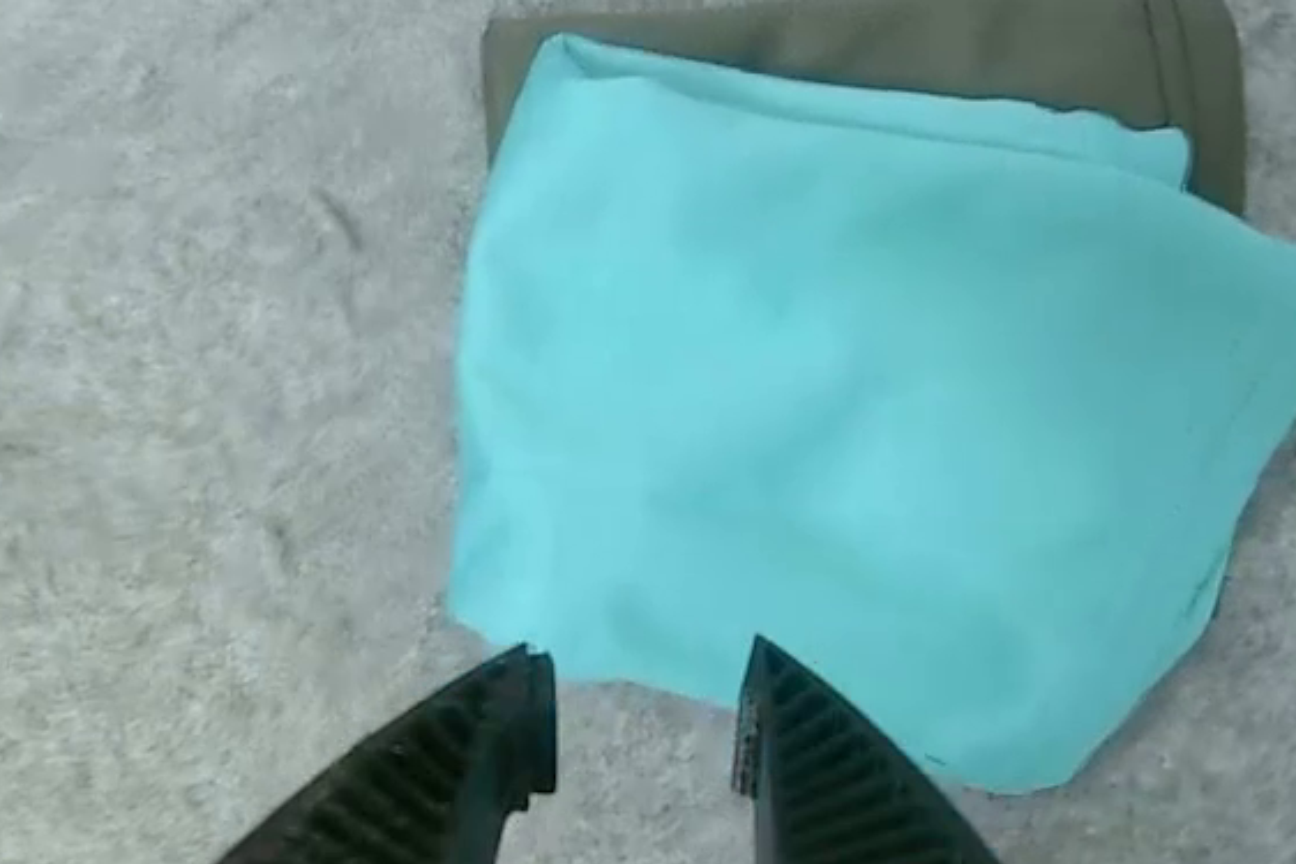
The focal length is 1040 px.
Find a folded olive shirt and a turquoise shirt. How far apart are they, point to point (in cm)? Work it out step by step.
Folded olive shirt: at (861, 47), depth ≈ 23.8 cm
Turquoise shirt: at (884, 392), depth ≈ 22.8 cm
Difference in the image plane ≈ 8.0 cm
Depth difference = 23.8 - 22.8 = 1.0 cm
Distance = √(difference in the image plane² + depth difference²) = √(8.0² + 1.0²) = 8.1 cm
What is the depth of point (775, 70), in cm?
23.7
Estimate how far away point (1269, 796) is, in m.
0.28
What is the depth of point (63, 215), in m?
0.26
